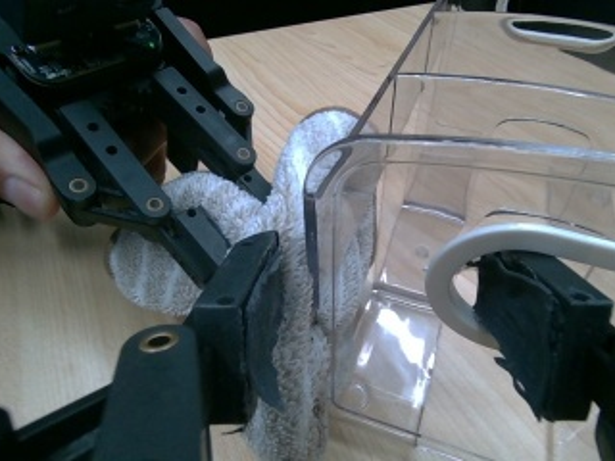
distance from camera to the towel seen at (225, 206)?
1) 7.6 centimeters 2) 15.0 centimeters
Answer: 2) 15.0 centimeters
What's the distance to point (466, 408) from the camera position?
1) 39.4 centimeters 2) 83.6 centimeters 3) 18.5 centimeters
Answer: 3) 18.5 centimeters
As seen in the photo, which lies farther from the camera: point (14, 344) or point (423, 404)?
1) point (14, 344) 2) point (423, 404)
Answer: 1) point (14, 344)
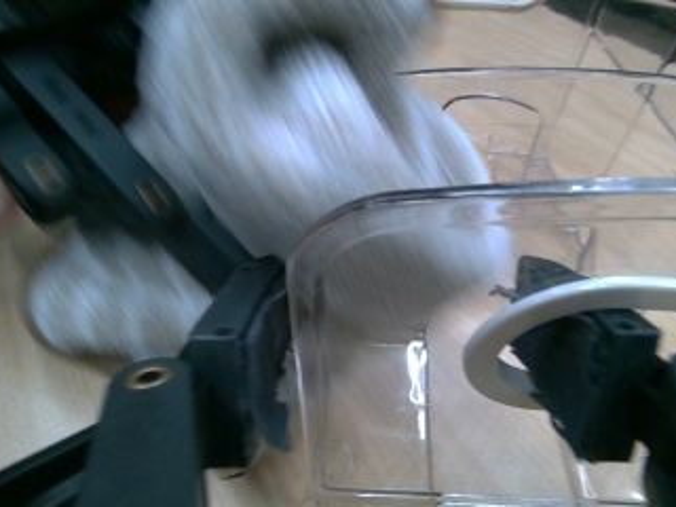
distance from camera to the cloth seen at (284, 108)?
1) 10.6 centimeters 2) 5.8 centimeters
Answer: 1) 10.6 centimeters
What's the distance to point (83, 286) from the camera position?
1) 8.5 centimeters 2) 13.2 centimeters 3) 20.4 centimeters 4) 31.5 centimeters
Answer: 2) 13.2 centimeters
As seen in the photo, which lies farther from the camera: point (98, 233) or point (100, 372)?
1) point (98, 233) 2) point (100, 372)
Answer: 2) point (100, 372)
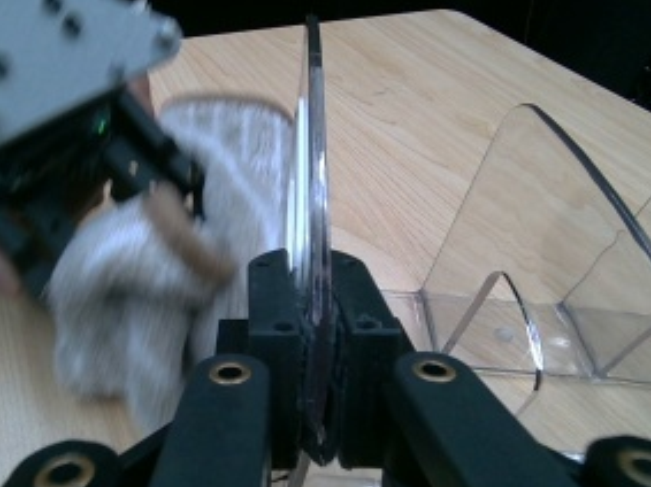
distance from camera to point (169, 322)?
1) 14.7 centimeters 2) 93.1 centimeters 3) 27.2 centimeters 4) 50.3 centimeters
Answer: 1) 14.7 centimeters
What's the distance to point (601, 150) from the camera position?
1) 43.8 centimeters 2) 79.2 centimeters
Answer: 1) 43.8 centimeters
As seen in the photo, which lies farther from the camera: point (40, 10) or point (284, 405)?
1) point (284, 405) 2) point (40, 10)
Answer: 2) point (40, 10)
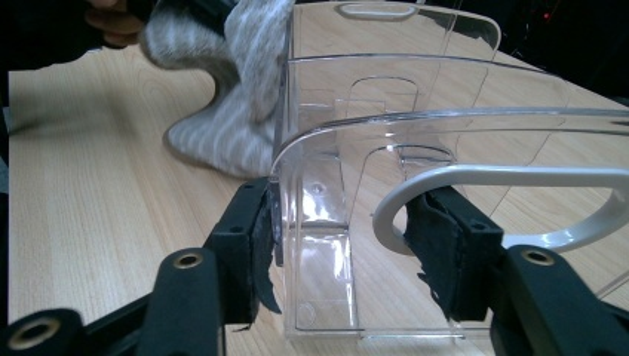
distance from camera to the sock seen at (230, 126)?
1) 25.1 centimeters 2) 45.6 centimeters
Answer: 1) 25.1 centimeters
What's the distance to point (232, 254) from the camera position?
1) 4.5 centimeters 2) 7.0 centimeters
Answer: 2) 7.0 centimeters
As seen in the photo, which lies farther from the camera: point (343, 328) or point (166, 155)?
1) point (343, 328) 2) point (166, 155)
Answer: 2) point (166, 155)
